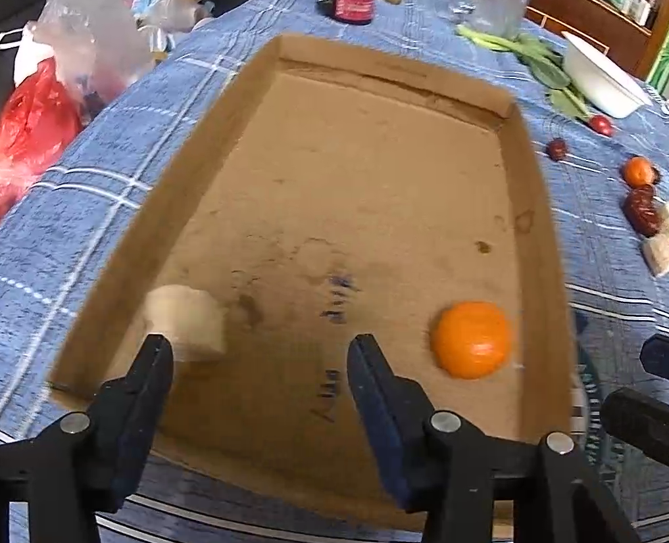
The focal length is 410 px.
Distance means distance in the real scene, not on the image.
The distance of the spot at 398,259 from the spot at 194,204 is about 4.6 inches.
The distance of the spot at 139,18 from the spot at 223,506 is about 39.0 inches.
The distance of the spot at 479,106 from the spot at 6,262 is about 13.9 inches.
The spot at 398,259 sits 8.6 inches from the camera.
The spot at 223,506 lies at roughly 5.4 inches from the camera.
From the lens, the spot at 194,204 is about 8.3 inches away.
